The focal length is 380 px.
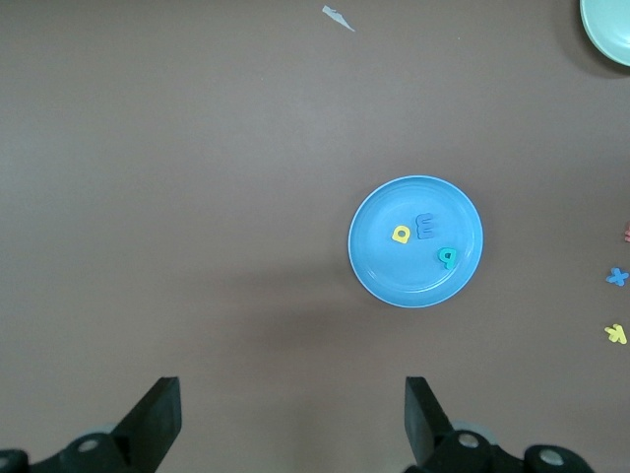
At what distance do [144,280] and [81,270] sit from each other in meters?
0.100

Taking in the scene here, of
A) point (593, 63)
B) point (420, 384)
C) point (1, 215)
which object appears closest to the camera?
point (420, 384)

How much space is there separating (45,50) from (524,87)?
0.687 meters

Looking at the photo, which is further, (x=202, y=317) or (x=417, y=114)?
(x=202, y=317)

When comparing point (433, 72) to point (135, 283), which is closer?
point (433, 72)

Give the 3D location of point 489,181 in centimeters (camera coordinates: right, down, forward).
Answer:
(25.6, -8.8, 56.6)

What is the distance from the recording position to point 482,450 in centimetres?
10.0

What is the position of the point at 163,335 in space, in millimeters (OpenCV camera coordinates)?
(-246, 151, 606)

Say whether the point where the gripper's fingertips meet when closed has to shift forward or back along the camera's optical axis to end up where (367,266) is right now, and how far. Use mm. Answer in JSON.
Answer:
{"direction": "forward", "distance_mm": 411}

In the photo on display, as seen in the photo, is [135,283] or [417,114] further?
[135,283]

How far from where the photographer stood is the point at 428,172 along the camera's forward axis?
0.564 meters

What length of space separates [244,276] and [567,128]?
527mm

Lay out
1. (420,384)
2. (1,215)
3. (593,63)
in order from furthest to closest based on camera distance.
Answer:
1. (1,215)
2. (593,63)
3. (420,384)

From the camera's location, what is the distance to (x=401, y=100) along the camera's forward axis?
0.548 metres

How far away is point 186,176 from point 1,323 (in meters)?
0.385

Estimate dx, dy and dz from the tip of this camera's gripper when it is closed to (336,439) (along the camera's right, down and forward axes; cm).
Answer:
(4.1, 27.0, 46.8)

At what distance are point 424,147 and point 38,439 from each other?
2.566ft

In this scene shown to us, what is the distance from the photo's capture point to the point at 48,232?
0.582 m

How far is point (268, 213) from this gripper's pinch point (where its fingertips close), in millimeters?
429

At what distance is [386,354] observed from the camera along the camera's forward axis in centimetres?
60.8

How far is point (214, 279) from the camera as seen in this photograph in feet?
1.942

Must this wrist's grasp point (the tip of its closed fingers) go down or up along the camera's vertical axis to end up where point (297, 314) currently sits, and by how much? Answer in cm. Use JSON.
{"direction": "down", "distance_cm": 5.4}

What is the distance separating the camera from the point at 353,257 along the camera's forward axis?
565 millimetres

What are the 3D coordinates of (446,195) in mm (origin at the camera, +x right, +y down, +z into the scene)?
(188, -66, 557)

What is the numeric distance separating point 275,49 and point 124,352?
0.521 metres

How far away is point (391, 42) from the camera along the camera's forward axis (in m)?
0.536

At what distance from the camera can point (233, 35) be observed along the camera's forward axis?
1.758 ft
